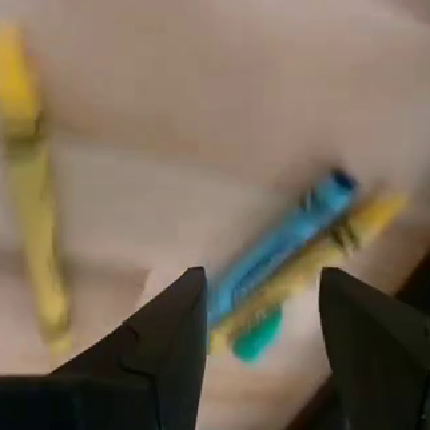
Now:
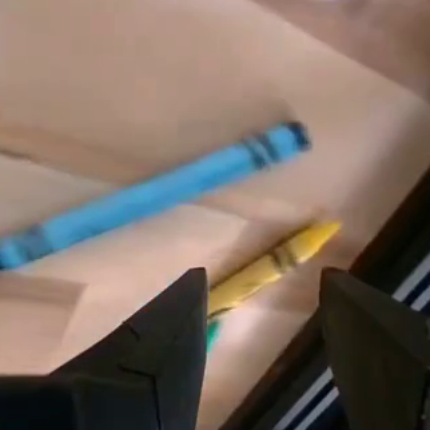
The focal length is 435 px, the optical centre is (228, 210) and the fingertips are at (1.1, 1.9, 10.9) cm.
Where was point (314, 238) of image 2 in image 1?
[376, 216]
